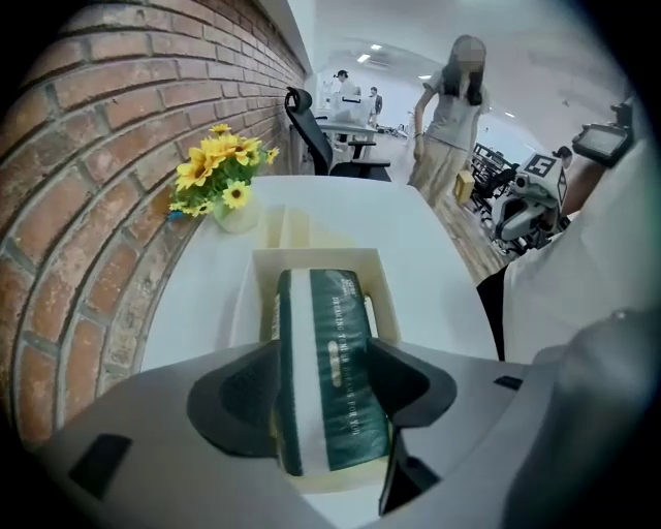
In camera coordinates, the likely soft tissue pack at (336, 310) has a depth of 4.6 in.
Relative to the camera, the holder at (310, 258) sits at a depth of 5.4 in.
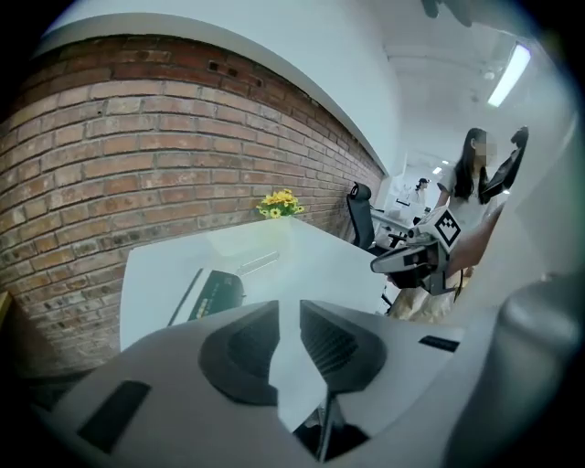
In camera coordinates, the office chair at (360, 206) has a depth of 49.2 in.
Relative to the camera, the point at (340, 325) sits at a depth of 2.5 in.
